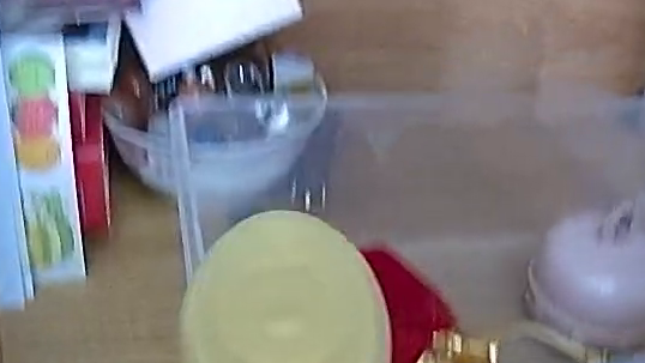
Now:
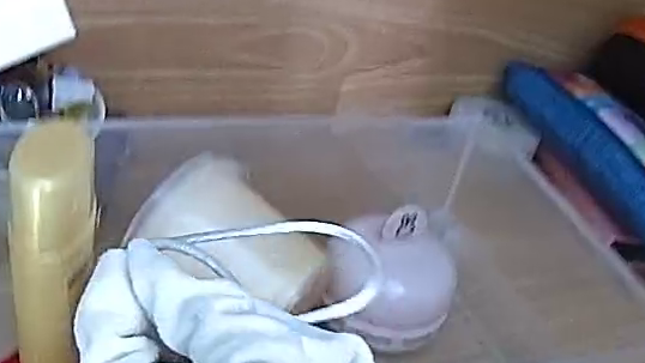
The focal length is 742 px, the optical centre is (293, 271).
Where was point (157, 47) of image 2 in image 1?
[365, 30]
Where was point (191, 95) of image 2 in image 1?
[397, 78]
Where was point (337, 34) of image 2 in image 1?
[536, 19]
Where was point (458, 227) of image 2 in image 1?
out of view
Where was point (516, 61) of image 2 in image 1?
out of view
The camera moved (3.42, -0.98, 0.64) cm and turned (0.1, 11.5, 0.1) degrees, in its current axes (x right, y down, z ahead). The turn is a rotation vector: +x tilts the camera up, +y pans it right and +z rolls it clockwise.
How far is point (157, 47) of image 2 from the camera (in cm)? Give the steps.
In image 1: (365, 30)
Lens distortion: too large to triangulate
Depth by eye ~ 38.3 cm
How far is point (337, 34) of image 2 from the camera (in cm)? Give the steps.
In image 1: (536, 19)
Lens distortion: too large to triangulate
Depth by eye ~ 41.8 cm
